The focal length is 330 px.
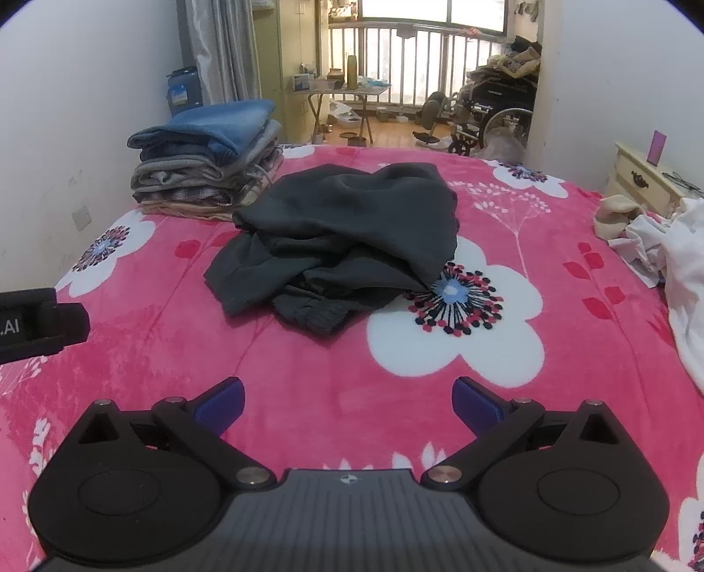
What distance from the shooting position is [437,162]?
658 millimetres

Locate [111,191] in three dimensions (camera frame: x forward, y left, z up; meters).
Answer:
(1.050, 1.007, 0.467)

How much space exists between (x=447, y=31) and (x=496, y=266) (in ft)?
9.616

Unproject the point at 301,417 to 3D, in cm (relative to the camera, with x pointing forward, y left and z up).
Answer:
(26.1, 4.2, -9.6)

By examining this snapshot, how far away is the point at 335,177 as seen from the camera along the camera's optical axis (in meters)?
0.392

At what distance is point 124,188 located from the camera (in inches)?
44.06

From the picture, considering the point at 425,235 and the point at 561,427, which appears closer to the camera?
the point at 561,427

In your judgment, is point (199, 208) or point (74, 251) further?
point (74, 251)

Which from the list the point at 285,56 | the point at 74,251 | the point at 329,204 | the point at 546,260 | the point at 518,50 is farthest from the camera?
the point at 285,56

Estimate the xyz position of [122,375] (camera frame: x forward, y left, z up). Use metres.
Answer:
(0.274, 0.236, -0.075)

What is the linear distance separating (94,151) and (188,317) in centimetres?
117.8

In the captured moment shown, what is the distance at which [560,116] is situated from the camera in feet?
3.797

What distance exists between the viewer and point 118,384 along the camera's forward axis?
0.265 m

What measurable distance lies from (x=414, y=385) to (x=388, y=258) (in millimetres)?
125

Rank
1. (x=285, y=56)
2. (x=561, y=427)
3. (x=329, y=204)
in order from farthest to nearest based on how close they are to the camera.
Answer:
(x=285, y=56) → (x=329, y=204) → (x=561, y=427)

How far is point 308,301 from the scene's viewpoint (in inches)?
12.84

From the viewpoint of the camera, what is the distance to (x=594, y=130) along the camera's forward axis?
3.592 feet

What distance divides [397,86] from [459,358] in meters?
3.067

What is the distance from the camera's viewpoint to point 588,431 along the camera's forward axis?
0.227 ft

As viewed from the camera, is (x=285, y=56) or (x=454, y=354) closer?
(x=454, y=354)

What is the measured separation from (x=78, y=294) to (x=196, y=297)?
223mm

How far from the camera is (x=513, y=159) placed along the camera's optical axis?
5.220 feet

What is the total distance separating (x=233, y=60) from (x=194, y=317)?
4.847 feet
